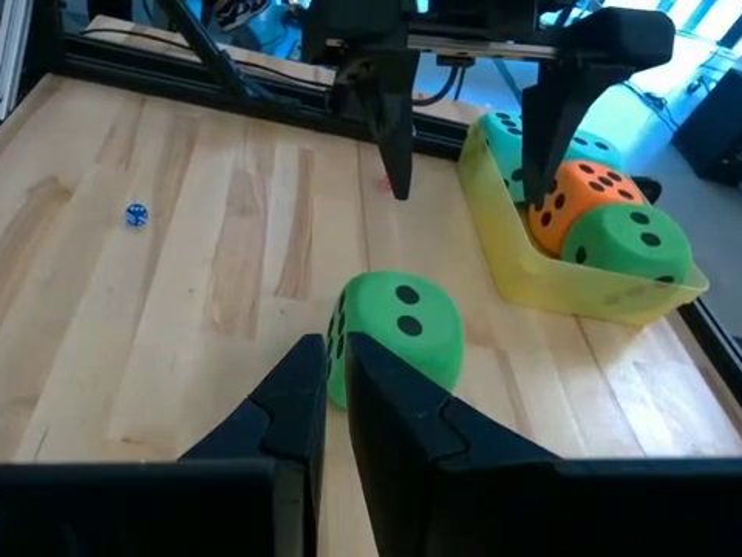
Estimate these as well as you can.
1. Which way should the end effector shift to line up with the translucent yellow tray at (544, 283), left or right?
Right
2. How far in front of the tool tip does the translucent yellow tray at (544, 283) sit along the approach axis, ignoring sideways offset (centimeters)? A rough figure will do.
33 cm
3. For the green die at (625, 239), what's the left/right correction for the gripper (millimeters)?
279 mm to the right
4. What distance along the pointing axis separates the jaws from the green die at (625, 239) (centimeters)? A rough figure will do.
33 cm
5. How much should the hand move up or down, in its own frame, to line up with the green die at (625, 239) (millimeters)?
70 mm down
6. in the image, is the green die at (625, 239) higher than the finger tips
Yes
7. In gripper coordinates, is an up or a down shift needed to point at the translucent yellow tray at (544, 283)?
Down
